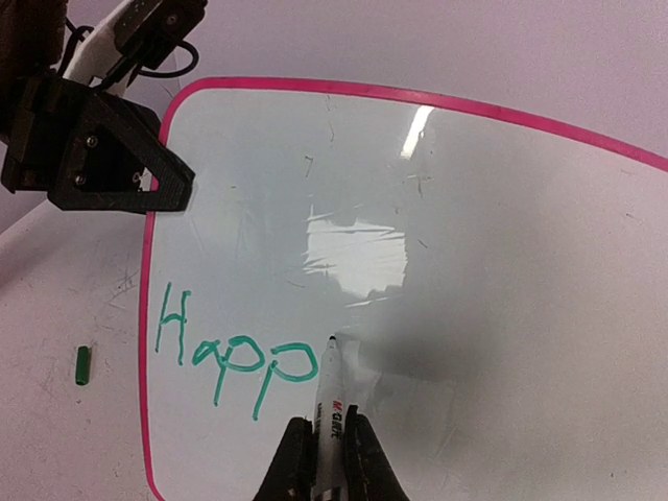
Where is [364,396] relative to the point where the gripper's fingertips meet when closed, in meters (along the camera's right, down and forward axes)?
(0.015, 0.013, 0.057)

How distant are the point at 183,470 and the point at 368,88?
0.237 meters

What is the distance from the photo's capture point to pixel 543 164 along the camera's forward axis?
0.400 feet

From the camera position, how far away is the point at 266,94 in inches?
5.87

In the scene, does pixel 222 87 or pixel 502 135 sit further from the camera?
pixel 222 87

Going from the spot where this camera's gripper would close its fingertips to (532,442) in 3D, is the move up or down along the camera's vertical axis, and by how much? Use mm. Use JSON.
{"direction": "down", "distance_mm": 37}

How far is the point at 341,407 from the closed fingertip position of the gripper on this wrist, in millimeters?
8

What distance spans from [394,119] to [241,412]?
15.7 cm

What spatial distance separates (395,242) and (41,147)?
0.610 feet

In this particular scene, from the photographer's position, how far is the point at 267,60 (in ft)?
1.864

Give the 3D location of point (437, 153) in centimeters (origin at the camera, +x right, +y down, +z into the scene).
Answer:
(4.4, -3.8, 13.3)

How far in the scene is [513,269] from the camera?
13.0 cm

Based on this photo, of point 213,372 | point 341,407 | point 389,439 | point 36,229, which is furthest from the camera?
point 36,229

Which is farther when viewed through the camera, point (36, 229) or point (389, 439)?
point (36, 229)

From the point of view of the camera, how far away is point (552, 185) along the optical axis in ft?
0.400

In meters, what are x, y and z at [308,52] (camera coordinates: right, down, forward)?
(-0.028, -0.320, 0.519)

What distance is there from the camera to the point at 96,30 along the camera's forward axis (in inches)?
5.91

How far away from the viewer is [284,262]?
0.509 feet

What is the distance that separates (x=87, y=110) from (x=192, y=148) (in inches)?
2.54

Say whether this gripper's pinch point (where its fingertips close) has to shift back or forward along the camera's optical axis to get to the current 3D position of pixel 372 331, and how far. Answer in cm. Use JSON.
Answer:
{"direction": "forward", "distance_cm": 5.4}

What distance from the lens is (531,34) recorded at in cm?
33.6

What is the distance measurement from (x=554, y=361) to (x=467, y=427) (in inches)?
1.91

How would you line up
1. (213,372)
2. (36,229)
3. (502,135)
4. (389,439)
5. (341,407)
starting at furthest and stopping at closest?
(36,229) → (213,372) → (389,439) → (502,135) → (341,407)

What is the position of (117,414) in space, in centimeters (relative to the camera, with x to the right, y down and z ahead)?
(-19.2, 15.0, 26.9)

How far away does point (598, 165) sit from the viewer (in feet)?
0.377

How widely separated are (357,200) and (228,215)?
0.060 meters
